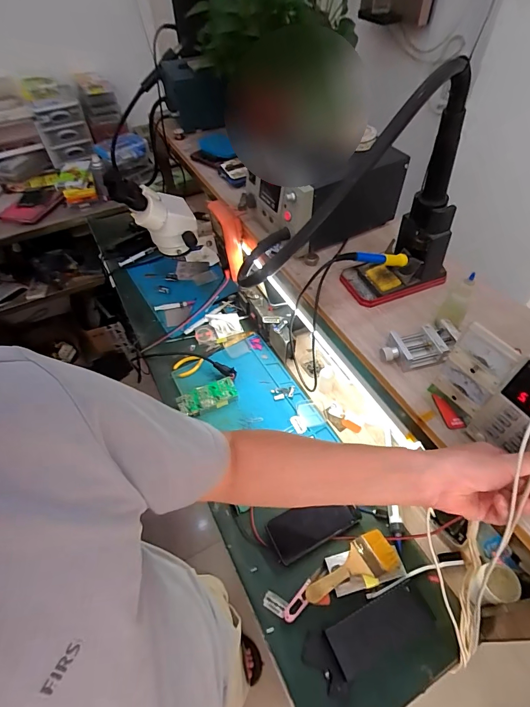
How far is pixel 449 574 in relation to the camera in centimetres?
62.1

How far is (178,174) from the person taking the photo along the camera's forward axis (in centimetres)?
139.5

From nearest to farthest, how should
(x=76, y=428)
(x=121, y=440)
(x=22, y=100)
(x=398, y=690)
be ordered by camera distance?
(x=76, y=428), (x=121, y=440), (x=398, y=690), (x=22, y=100)

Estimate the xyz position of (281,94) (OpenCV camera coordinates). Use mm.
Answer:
(41, -629, 885)

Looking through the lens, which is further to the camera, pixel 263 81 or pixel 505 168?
pixel 505 168

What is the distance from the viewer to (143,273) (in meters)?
1.125

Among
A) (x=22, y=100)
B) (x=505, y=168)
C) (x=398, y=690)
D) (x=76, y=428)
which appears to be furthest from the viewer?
(x=505, y=168)

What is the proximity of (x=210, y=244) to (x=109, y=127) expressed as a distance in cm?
82.5

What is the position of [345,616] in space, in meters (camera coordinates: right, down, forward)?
(0.128, 0.419, 0.591)

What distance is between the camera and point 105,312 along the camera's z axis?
5.913 ft

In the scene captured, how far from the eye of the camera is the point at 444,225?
55.3 centimetres

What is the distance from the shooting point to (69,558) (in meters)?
0.208

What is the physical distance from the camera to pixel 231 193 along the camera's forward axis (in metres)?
0.860

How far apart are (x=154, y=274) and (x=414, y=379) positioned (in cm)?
86.0

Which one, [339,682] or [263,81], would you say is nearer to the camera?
[339,682]

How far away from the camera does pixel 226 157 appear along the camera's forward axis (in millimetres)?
900

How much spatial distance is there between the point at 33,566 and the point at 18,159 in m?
1.630

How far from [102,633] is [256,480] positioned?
19.4 cm

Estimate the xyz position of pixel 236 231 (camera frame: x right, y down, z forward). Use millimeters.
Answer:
(-63, -271, 814)

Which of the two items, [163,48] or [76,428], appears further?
[163,48]

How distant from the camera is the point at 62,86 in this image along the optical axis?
1.313 meters

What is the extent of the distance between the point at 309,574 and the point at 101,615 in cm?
49.5

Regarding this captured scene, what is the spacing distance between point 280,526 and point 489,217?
58.79 inches
